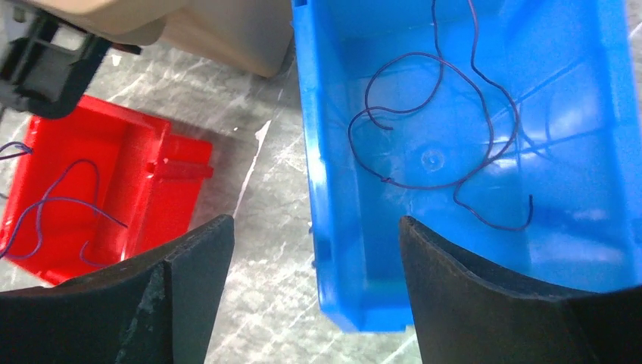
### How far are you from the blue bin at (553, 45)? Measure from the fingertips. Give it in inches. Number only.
6.6

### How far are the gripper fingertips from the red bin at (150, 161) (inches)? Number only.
5.7

